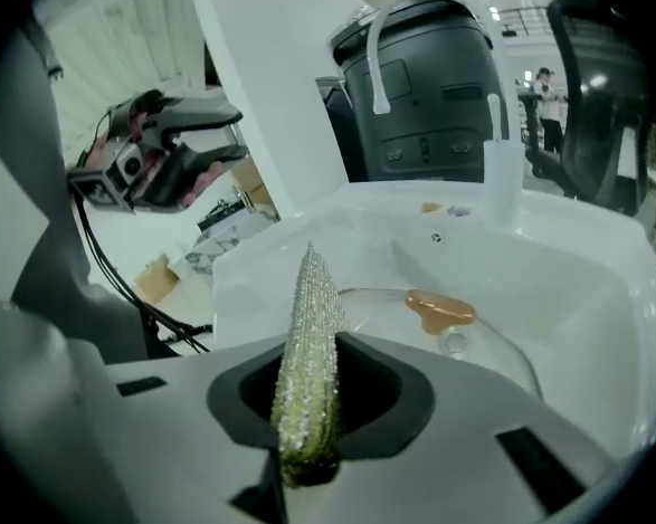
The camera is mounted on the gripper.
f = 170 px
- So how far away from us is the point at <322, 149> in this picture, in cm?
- About 48.7 centimetres.
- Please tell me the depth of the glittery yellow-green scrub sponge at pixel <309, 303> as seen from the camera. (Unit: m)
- It's roughly 0.091 metres from the lens.
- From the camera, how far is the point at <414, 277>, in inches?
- Close to 13.4 inches.
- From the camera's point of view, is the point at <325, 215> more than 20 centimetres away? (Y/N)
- Y
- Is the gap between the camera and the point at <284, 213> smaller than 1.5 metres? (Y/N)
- Y
